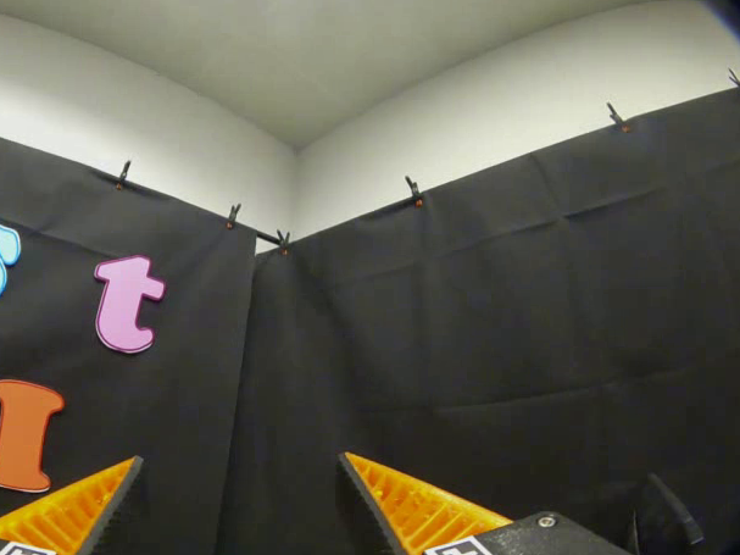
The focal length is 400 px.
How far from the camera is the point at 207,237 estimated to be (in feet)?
3.352

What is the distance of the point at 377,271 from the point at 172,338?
20.71 inches

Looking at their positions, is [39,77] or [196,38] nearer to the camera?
[39,77]

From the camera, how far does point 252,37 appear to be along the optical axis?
1548 mm

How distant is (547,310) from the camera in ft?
2.098

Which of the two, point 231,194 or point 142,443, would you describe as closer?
point 142,443

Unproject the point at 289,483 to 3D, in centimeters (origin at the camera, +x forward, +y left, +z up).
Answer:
(80.7, 15.6, -56.2)

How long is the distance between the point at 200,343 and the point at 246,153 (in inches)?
61.67

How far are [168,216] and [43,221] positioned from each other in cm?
35.4

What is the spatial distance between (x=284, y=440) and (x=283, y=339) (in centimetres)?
30.4

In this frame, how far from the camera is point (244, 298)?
1038 millimetres

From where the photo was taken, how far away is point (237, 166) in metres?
1.969

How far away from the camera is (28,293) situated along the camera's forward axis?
569mm

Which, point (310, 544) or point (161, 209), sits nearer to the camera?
point (310, 544)

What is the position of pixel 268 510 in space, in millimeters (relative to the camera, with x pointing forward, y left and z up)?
(791, 201, -660)

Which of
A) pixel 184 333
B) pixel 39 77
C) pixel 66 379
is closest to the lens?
pixel 66 379

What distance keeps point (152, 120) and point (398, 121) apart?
4.067 ft

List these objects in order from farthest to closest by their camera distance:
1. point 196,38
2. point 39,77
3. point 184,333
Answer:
point 196,38
point 39,77
point 184,333

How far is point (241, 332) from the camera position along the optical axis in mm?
990

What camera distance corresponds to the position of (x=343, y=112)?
2093 mm

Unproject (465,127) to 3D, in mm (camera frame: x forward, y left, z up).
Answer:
(1518, -444, 695)

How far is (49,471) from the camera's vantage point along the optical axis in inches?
19.53

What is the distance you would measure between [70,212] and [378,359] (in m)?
0.827
